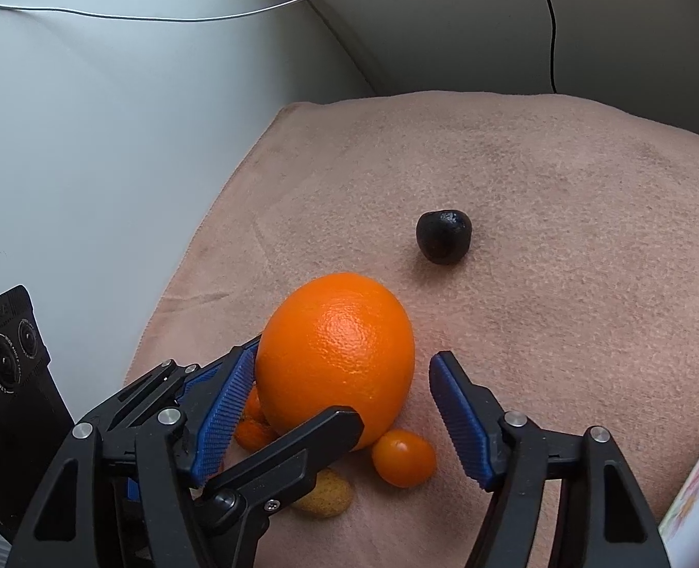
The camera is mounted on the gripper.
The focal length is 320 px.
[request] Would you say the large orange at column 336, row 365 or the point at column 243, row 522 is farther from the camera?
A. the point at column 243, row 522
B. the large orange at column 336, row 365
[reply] B. the large orange at column 336, row 365
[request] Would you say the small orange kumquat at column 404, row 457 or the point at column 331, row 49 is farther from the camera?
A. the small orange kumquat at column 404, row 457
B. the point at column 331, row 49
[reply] B. the point at column 331, row 49
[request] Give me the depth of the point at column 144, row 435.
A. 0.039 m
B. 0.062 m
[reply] B. 0.062 m
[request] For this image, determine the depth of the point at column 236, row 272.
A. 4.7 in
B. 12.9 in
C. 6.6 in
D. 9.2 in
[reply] D. 9.2 in
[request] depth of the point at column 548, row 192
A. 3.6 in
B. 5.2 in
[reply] B. 5.2 in
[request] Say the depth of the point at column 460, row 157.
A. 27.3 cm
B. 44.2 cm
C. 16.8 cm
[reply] C. 16.8 cm
